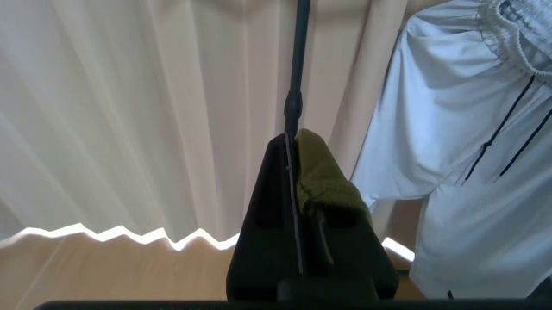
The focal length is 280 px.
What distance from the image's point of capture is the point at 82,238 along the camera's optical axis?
1229 mm

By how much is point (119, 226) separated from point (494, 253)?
1291 millimetres

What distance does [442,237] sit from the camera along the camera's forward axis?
719 mm

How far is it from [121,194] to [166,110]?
0.432m

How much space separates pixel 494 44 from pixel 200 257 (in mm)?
1157

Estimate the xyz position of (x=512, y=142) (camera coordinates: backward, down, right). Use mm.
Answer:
(-519, -20, 439)

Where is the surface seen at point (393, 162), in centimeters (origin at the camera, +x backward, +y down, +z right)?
(-75.0, 2.3, 31.6)

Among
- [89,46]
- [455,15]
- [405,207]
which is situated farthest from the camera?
[405,207]

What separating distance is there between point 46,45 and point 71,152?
0.362 metres

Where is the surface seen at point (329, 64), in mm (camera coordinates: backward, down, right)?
(-708, -225, 138)

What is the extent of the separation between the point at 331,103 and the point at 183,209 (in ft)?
2.312

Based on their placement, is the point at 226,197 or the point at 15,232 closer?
the point at 226,197

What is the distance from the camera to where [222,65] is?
0.674m

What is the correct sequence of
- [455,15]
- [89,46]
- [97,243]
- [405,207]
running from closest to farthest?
1. [455,15]
2. [89,46]
3. [405,207]
4. [97,243]

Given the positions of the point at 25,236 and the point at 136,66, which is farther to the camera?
the point at 25,236

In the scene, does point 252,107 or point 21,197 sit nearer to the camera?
point 252,107

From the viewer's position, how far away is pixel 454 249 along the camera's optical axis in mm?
726

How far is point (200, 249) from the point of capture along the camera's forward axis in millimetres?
1205

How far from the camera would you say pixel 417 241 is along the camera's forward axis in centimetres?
83.0

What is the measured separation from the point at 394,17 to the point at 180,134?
2.125ft

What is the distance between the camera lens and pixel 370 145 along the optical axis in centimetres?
74.0

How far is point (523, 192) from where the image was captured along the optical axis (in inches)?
21.36

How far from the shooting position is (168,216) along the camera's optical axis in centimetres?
108.3
